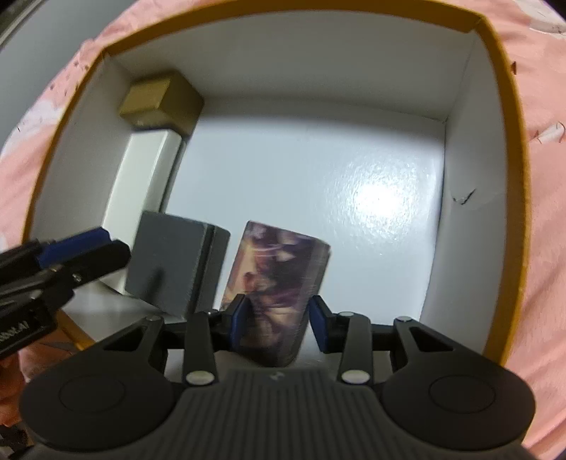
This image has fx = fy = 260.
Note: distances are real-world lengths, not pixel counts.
Point <99, 109> and point <316, 279> are 23.9 cm apart.
Point <231, 177> is farther from the camera than point <208, 231> by 3.3 cm.
Of point <162, 218> and point <254, 42>, the shallower in depth is point <254, 42>.
In this image, the depth of point <99, 109> is roughly 18.2 cm.
In this image, the depth of point <316, 279> is roughly 14.9 cm.
The distance between the lens and point <235, 98> is 22.8 cm.
Taking depth into account, point <208, 231> and point <254, 42> are 14.2 cm apart.
